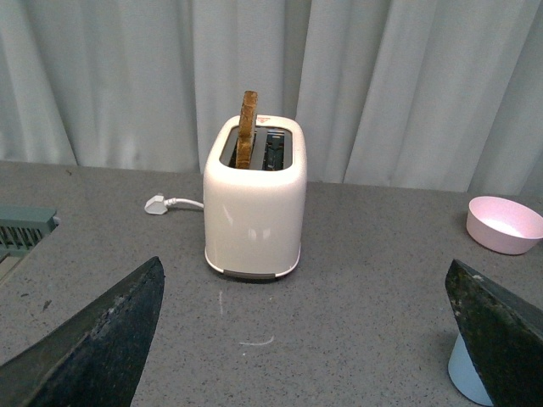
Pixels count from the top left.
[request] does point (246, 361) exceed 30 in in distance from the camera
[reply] no
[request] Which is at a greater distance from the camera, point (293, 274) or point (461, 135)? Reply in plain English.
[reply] Farther: point (461, 135)
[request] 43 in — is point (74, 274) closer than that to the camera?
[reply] yes
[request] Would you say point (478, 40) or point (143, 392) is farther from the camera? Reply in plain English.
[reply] Looks like point (478, 40).
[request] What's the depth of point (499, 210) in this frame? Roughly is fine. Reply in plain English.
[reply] It's 24 in away.
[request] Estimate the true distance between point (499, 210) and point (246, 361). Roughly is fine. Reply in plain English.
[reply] Just about 21 in.
